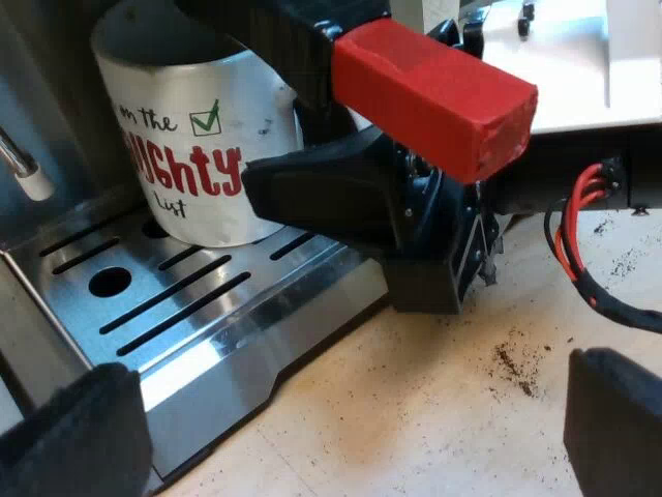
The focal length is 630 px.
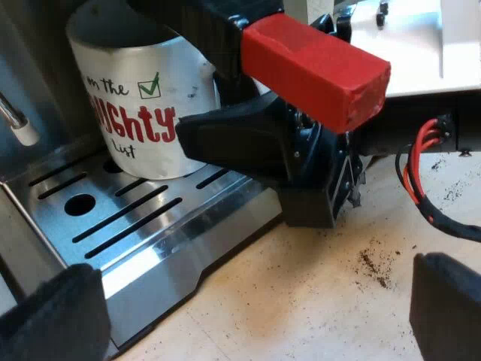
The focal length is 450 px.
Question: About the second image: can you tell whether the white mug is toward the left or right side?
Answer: Left

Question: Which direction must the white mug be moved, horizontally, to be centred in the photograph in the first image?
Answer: Right

